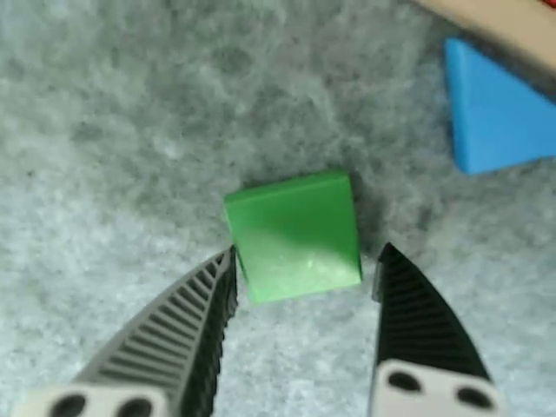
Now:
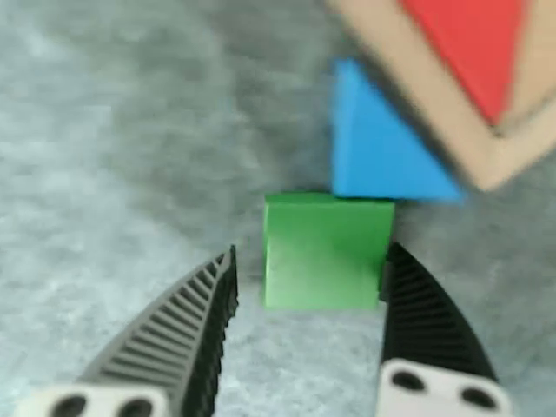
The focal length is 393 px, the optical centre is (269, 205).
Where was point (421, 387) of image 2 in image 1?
on the gripper
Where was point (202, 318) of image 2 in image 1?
on the gripper
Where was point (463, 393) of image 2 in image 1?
on the gripper
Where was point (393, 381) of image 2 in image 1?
on the gripper
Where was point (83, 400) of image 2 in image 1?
on the gripper
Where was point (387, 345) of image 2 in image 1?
on the gripper
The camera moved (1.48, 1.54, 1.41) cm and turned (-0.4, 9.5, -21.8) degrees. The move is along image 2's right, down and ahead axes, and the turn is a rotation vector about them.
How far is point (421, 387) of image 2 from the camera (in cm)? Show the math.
Same point in image 1: it moves with the camera, so can't triangulate
Depth by eye ≈ 7.3 cm
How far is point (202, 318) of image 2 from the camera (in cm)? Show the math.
Same point in image 1: it moves with the camera, so can't triangulate
Depth by eye ≈ 9.3 cm
